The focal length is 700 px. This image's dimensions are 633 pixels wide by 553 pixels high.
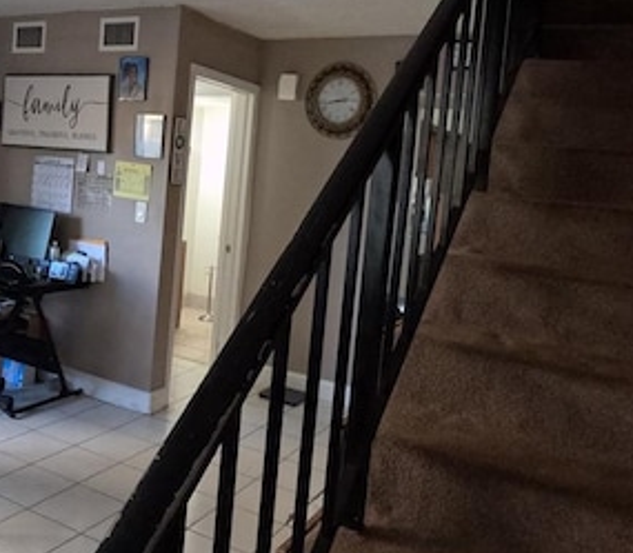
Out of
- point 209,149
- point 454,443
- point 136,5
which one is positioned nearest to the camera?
point 454,443

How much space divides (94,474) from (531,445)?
2.14 metres

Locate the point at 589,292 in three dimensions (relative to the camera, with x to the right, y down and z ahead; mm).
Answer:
(669, 28, 1889)

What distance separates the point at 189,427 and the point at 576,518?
95 cm

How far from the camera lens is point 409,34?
418cm

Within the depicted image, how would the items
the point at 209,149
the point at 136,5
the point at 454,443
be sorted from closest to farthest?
the point at 454,443, the point at 136,5, the point at 209,149

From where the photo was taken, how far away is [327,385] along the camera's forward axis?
4.59 metres

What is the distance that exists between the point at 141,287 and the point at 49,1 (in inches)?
67.7

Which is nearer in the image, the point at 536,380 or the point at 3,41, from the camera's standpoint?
the point at 536,380

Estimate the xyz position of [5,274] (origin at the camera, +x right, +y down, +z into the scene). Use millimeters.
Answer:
(-1741, -17, 3725)

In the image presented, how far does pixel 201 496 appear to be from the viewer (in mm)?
3117

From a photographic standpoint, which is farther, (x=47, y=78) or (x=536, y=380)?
(x=47, y=78)

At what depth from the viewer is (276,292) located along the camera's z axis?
39.8 inches

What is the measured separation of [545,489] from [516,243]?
80 centimetres

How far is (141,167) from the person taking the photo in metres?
3.82

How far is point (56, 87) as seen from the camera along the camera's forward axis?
399 cm

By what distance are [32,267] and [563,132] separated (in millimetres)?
2961

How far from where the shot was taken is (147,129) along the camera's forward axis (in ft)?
12.4

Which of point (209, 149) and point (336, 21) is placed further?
point (209, 149)

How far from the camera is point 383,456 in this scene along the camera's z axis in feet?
5.16

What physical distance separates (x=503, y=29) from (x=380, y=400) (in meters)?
1.44

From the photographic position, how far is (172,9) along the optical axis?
3.69 meters

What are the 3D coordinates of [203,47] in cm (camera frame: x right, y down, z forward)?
(-67, -134, 393)
